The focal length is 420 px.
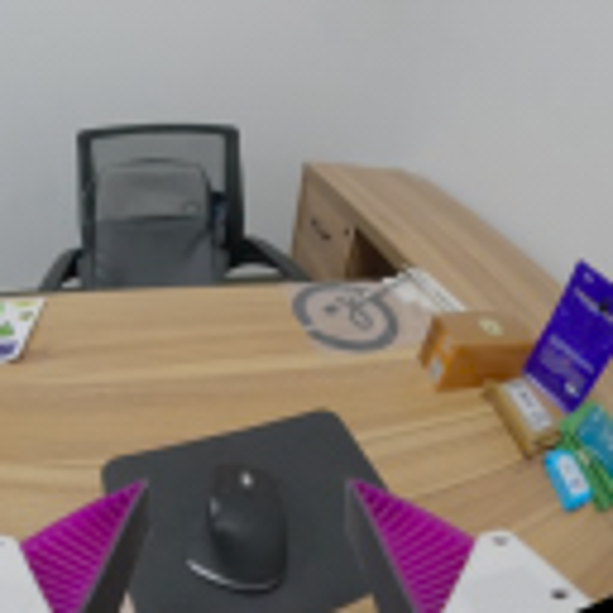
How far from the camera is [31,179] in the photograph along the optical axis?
135.5 centimetres

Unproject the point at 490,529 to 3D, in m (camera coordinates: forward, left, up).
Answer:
(0.357, -0.199, -0.222)

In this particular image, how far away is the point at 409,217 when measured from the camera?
1.066m

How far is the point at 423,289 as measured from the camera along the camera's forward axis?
0.730 meters

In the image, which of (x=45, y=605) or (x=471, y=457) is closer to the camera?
(x=45, y=605)

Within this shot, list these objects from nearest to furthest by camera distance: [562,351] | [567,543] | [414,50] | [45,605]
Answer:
1. [45,605]
2. [567,543]
3. [562,351]
4. [414,50]

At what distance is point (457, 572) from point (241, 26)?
170.6 cm

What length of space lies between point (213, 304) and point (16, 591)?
538 millimetres

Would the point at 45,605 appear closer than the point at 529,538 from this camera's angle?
Yes

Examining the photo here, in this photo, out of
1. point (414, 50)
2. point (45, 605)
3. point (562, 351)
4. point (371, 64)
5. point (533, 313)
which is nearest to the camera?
point (45, 605)

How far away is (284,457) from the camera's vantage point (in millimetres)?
394

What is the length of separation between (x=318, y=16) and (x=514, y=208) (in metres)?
1.055

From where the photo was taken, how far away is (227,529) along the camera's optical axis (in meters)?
0.282

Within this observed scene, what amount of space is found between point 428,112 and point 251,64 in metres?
0.700

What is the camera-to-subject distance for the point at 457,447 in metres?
0.444

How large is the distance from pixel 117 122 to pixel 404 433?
1.501 m

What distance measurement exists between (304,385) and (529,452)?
0.294m

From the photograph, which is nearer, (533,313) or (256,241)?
(533,313)

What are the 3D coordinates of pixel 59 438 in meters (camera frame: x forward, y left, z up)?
(0.351, 0.243, -0.130)

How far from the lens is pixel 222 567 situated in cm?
27.8

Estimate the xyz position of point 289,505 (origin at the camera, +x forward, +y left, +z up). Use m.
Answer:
(0.349, 0.011, -0.178)

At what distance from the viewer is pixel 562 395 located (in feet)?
1.762

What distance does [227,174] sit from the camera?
104.6cm
